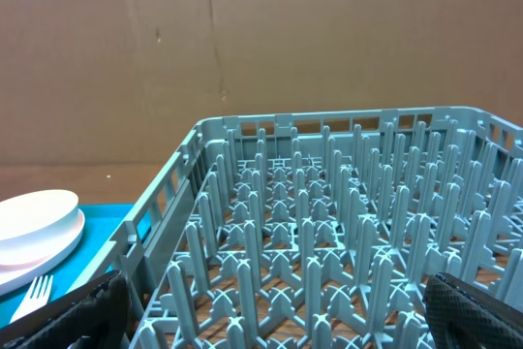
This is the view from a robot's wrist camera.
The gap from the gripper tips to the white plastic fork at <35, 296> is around 35cm.
